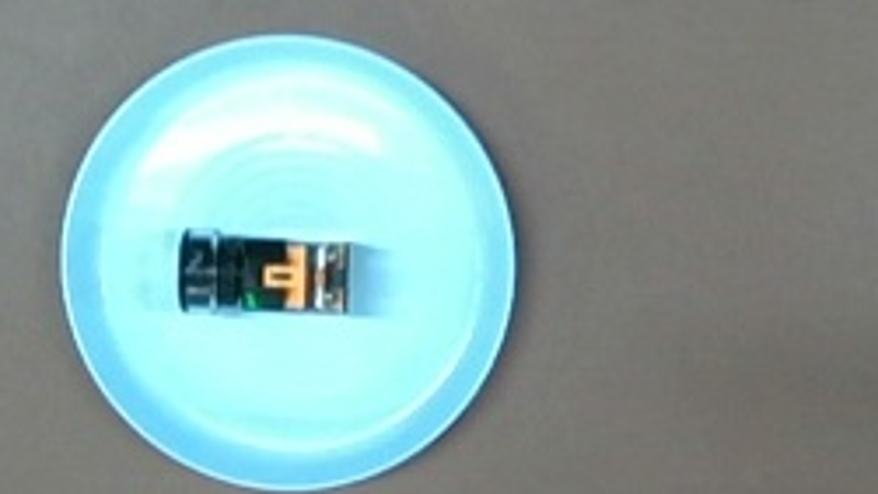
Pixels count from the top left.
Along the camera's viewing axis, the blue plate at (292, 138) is 22.0in out.
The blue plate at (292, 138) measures 7.3in across.
